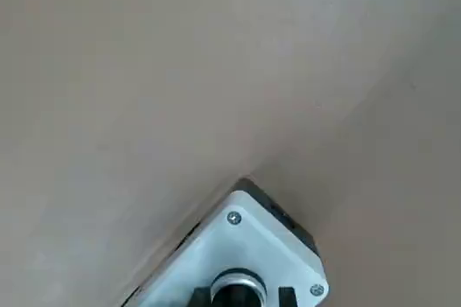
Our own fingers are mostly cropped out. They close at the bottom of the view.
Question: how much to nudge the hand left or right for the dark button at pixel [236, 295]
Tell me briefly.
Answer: Just about 0.5 centimeters to the left.

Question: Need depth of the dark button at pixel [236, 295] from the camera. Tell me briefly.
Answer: About 16.2 centimeters from the camera.

